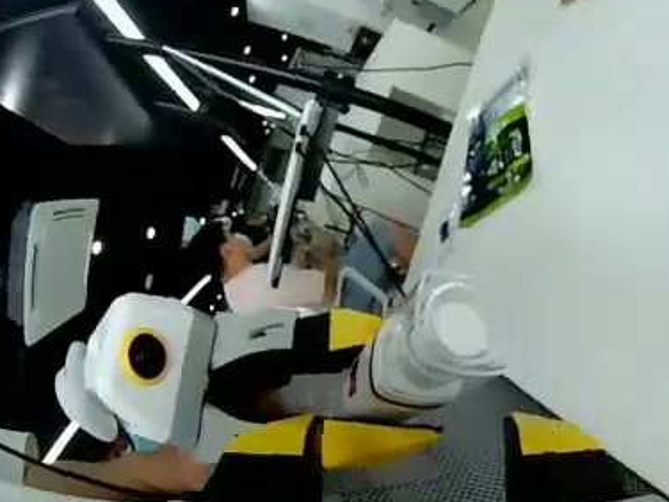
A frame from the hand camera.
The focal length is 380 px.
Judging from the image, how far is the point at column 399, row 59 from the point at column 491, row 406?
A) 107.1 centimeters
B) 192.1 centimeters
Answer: B)
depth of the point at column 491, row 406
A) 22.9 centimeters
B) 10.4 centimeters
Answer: A)
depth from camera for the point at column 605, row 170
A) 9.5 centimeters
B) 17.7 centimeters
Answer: B)
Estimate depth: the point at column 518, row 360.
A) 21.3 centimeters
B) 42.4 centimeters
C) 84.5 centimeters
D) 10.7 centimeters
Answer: A)
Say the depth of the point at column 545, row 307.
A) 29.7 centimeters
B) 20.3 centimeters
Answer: B)
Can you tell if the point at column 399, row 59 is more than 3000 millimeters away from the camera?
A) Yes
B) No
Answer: B)
